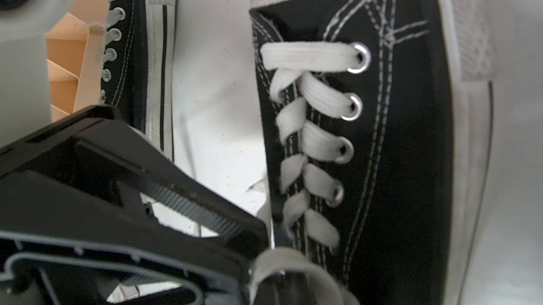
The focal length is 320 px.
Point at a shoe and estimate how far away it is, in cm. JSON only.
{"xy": [371, 32], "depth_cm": 10.0}
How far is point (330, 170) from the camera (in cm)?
11.8
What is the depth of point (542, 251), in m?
0.097
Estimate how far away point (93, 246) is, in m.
0.094
